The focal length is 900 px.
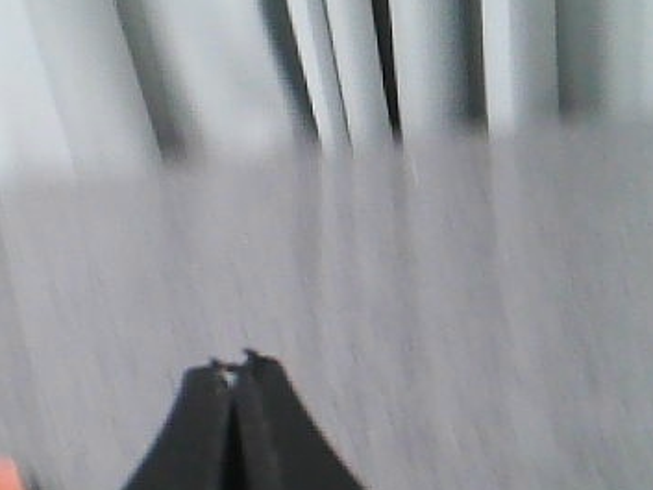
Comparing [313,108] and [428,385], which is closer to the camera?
[428,385]

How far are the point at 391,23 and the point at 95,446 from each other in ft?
1.278

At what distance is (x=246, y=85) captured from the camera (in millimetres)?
636

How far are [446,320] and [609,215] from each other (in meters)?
0.128

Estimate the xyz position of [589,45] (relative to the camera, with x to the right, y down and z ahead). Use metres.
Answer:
(0.175, -0.134, 0.620)

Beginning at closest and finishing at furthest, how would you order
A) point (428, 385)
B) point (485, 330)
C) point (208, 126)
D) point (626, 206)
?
point (428, 385) < point (485, 330) < point (626, 206) < point (208, 126)

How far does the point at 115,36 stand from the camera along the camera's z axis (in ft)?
2.037

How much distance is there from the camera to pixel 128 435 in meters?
0.327

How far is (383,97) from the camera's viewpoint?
0.628m

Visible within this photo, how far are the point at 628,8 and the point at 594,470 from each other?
1.346 feet

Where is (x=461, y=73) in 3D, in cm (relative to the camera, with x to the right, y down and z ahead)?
(9.2, -11.8, 62.5)

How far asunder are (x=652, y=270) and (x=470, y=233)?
0.088 m

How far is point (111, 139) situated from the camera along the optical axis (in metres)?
0.626

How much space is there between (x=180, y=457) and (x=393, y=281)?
1.082 feet

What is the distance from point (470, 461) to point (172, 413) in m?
0.209

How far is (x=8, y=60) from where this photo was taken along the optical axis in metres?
0.606

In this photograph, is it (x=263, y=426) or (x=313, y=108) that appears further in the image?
(x=313, y=108)

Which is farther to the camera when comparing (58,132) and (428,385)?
(58,132)

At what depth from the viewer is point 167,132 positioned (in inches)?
25.88

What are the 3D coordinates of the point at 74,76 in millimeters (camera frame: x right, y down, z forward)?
(-174, -116, 608)

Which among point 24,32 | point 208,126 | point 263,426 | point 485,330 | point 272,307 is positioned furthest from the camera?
point 208,126

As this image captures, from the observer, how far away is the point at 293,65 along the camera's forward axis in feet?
2.051

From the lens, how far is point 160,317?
412 millimetres
